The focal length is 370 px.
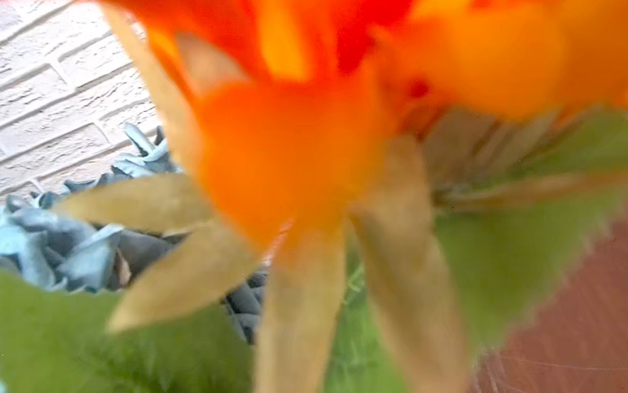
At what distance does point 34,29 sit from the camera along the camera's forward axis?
0.47m

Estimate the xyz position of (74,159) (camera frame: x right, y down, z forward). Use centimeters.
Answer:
(-38.9, -5.9, 59.2)

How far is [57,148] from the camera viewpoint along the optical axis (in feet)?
1.91

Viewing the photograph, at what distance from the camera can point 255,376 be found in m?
0.08

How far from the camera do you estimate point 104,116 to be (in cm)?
54.3

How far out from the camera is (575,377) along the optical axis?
39.0 centimetres

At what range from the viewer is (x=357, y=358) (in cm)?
7.5

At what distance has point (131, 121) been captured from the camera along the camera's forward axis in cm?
54.7

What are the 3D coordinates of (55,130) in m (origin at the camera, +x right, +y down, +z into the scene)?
(-0.402, -0.097, 0.563)

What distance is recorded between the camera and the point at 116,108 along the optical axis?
0.54m

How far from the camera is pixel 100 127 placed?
554 mm
